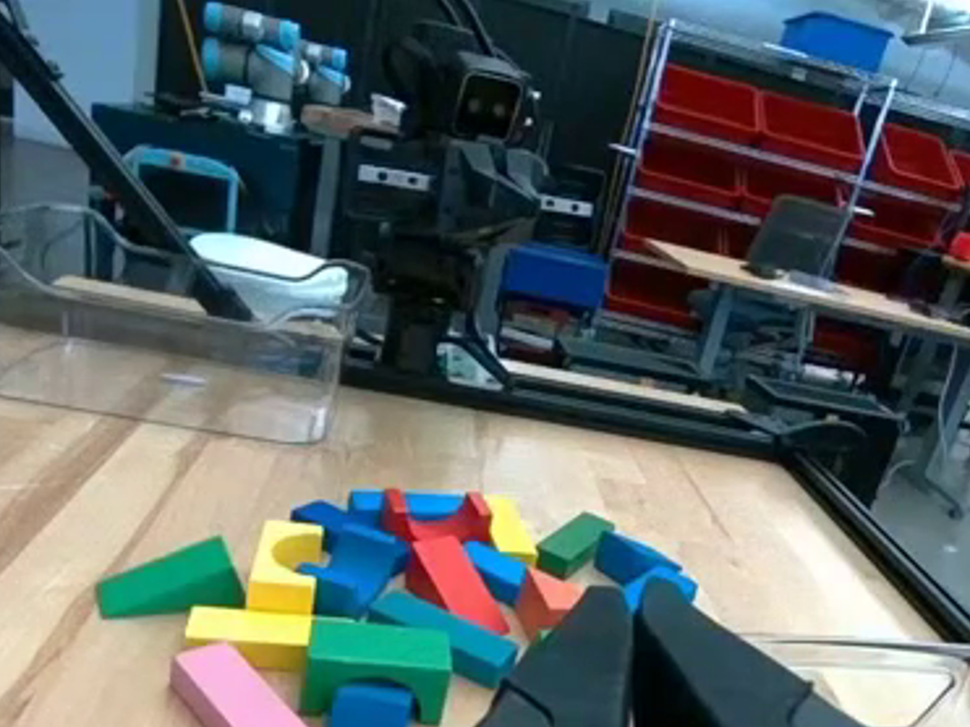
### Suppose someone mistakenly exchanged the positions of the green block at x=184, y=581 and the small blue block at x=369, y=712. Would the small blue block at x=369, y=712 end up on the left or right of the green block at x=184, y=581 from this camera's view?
Left.

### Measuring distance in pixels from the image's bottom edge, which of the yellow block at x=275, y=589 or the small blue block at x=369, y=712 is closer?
The small blue block.

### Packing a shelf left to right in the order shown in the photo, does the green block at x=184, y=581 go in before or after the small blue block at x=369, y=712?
Before.

